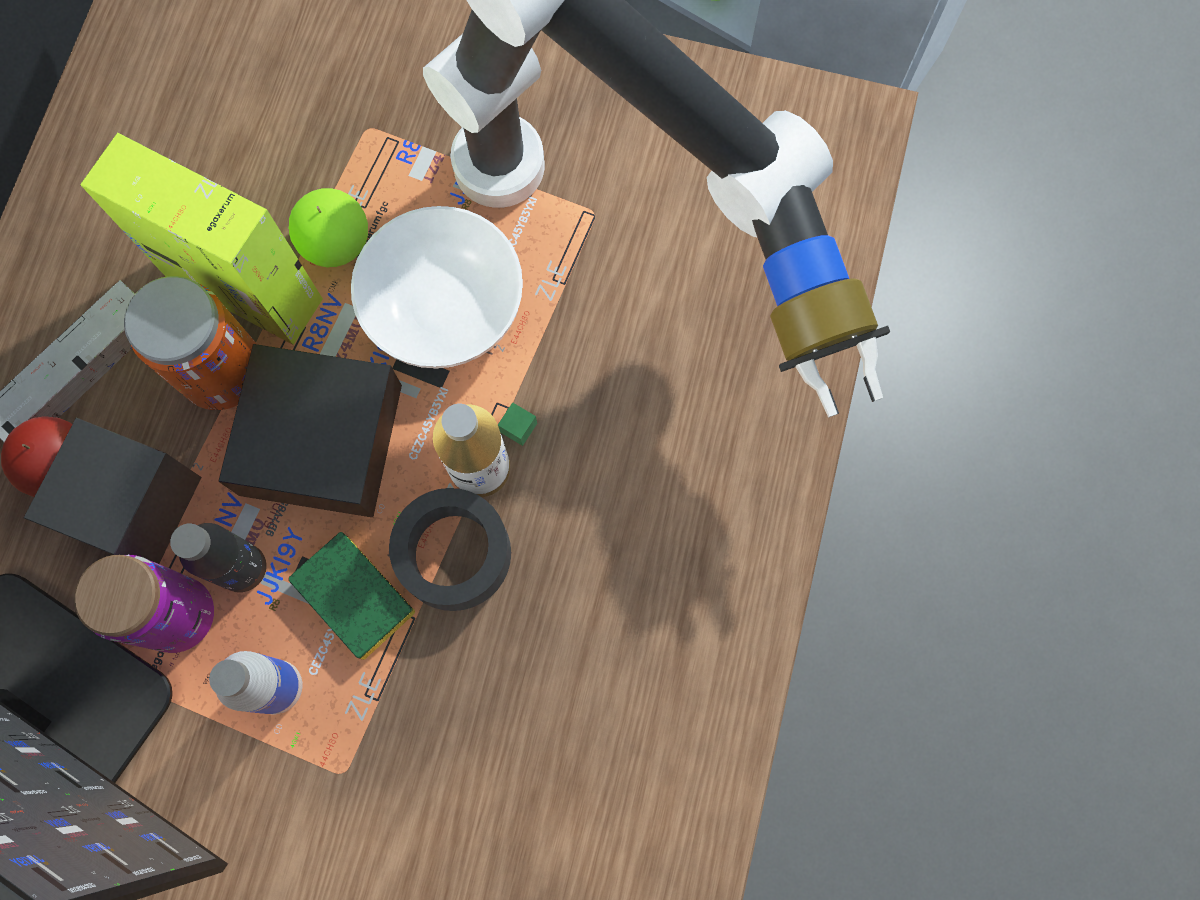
Is the point at (1066,199) less than 500cm out from the lens? Reply YES or NO.
Answer:
YES.
Is the point at (695,121) less than 66cm out from the lens? Reply YES or NO.
Answer:
NO.
Is the box at (311,430) less than 50cm out from the lens? Reply YES or NO.
Answer:
NO.
Is the point at (264,441) less than 200cm out from the lens? Reply YES or NO.
Answer:
YES.
